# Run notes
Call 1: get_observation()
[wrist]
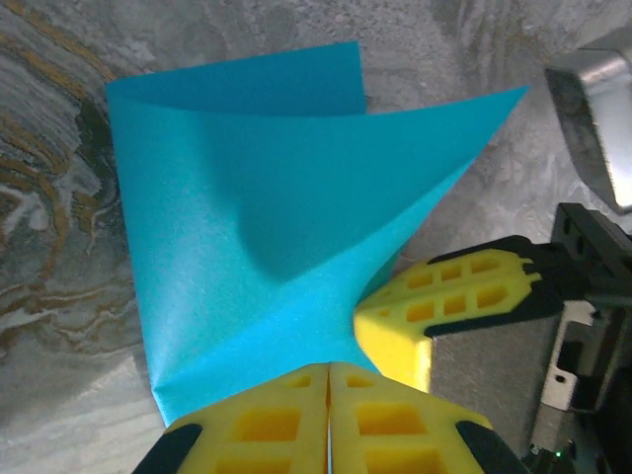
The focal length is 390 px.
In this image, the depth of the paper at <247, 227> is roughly four inches.
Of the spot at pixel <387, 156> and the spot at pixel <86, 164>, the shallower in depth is the spot at pixel <86, 164>.
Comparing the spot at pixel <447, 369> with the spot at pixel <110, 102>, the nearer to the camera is the spot at pixel <110, 102>.
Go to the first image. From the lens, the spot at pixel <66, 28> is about three inches away.
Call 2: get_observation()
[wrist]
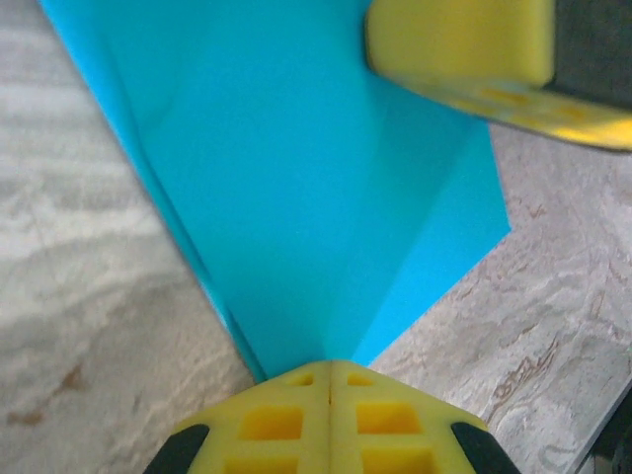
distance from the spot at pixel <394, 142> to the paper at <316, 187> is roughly one inch
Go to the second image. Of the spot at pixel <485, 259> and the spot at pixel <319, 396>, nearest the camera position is the spot at pixel <319, 396>.
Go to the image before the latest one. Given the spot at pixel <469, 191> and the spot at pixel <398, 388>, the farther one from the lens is the spot at pixel <469, 191>.
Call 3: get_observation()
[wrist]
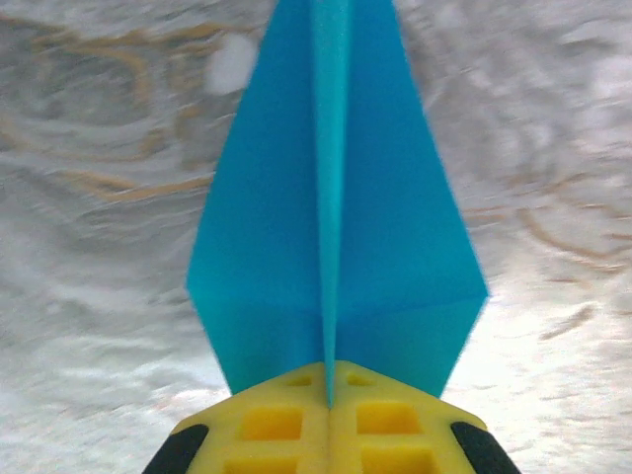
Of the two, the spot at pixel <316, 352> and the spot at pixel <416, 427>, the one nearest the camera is the spot at pixel <416, 427>.
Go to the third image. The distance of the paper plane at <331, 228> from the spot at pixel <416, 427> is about two inches.
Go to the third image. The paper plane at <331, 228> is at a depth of four inches.
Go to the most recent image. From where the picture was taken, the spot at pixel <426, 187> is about five inches away.
